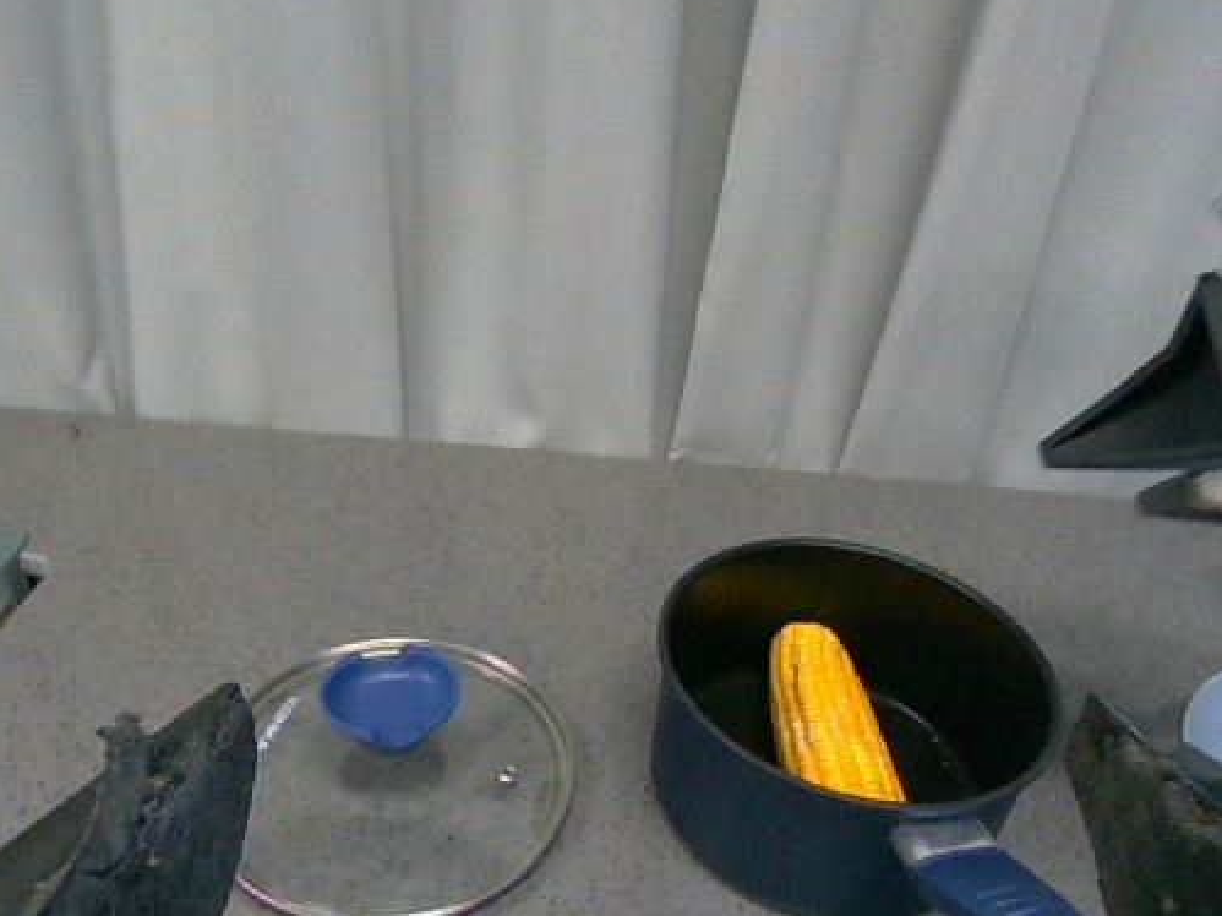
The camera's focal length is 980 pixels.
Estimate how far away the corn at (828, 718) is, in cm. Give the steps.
Real span ≈ 4.6 cm
Edges: (777, 738), (870, 703)
Span in the image = √((870 − 777)² + (738 − 703)²) = 99 px
Depth = focal length × real span / span in the image = 980 × 4.6 / 99 = 45.5 cm
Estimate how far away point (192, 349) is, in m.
0.702
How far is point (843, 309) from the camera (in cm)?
66.4
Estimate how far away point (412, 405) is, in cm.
72.6
